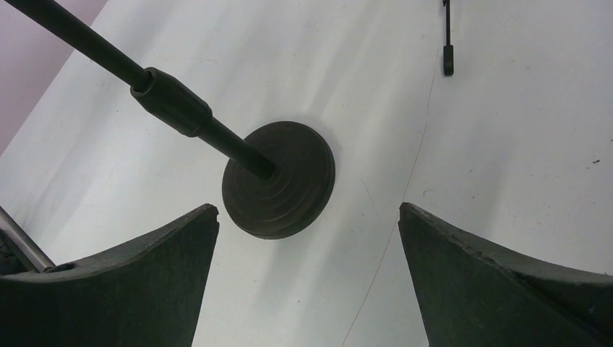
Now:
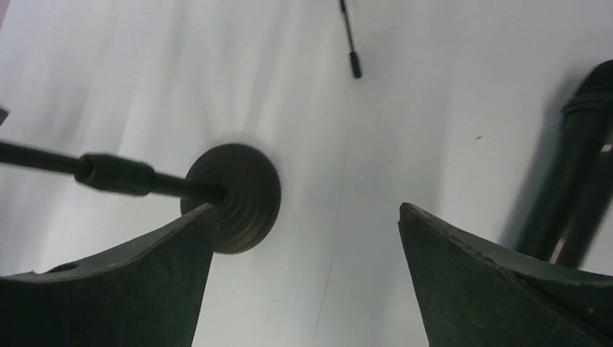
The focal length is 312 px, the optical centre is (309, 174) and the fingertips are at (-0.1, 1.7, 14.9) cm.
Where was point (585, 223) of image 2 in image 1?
out of view
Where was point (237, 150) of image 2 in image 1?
[297, 128]
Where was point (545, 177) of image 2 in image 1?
out of view
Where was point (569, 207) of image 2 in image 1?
out of view
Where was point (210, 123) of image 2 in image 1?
[275, 100]
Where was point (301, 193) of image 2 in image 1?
[356, 188]
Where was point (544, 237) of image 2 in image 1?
out of view
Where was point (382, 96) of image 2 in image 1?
[473, 99]
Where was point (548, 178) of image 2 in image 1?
out of view
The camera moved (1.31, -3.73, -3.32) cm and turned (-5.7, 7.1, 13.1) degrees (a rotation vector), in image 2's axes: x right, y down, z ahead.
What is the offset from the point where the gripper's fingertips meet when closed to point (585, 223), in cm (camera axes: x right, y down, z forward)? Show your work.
Same point in image 1: out of view, so can't triangulate
Estimated depth ≈ 18.5 cm
Right of the camera ≈ 16.6 cm
Down from the camera ≈ 2.9 cm
From the fingertips = (right, down, depth) - fingertips = (16.6, 2.9, 18.5) - (-0.1, 1.7, 14.9) = (16.7, 1.2, 3.6) cm
Is that point where the fingertips would close? no
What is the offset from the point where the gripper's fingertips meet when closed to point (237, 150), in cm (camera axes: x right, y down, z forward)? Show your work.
Same point in image 1: (297, 128)
Lens distortion: small
Corrected for the turn = (297, 128) rotated by (5.7, -7.1, -13.1) degrees = (243, 104)
Shift in y = 104 - 150 = -46 px
Pixels from centre = 104 - 174 = -70 px
Depth = (focal length × move down - pixels from centre × move ahead) / shift = (312 × (-3.73) - (-70) × (-3.32)) / (-46) = (-1163.76 - 232.4) / (-46) = -1396.16 / (-46) = 30.4 cm
Right of the camera = (x - centre x) × depth / focal length = (237 - 309) × 30.4 / 312 = -7.0 cm
Down from the camera = (y - centre y) × depth / focal length = (150 - 174) × 30.4 / 312 = -2.3 cm
From the fingertips = (right, down, depth) - fingertips = (-7.0, -2.3, 30.4) - (-0.1, 1.7, 14.9) = (-6.9, -4.0, 15.5) cm
Is that point where the fingertips would close? no
